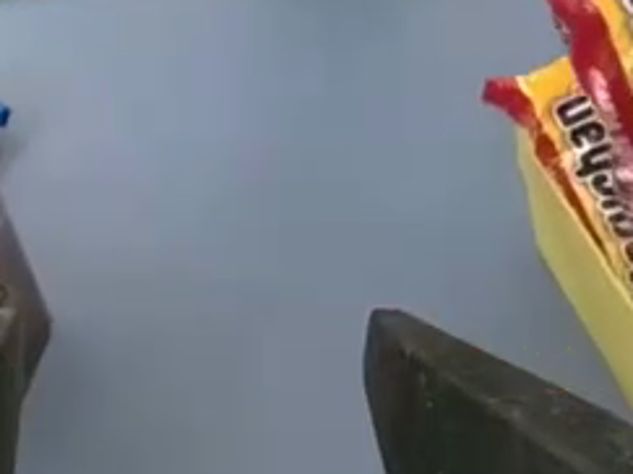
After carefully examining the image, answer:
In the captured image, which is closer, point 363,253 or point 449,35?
point 363,253

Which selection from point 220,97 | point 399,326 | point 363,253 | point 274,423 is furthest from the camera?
point 220,97

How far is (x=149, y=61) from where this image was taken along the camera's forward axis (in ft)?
1.76

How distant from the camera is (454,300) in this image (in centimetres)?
39.0

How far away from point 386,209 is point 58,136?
0.21 m

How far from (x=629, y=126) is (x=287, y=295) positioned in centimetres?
20.1

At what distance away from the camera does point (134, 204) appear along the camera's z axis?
45.7 cm

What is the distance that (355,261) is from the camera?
410mm

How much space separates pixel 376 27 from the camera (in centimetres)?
52.0

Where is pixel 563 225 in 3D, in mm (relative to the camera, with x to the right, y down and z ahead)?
(89, -5, 344)

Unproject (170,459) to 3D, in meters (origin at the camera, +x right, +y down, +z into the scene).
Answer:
(-0.062, 0.094, 0.356)

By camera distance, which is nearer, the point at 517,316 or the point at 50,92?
the point at 517,316

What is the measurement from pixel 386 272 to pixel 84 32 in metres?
0.30

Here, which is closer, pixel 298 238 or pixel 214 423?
pixel 214 423

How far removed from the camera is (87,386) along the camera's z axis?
0.38 metres

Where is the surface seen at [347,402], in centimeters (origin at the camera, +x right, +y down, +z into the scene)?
(1.1, 6.8, 36.4)

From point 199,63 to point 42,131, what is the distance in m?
0.11

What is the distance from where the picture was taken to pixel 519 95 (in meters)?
0.34

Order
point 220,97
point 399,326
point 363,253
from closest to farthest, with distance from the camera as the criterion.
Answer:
point 399,326 < point 363,253 < point 220,97

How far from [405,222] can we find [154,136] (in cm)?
15.9

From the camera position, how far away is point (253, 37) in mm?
535

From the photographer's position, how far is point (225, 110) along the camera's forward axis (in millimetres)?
493

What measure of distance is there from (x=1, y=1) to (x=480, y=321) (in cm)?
45.0
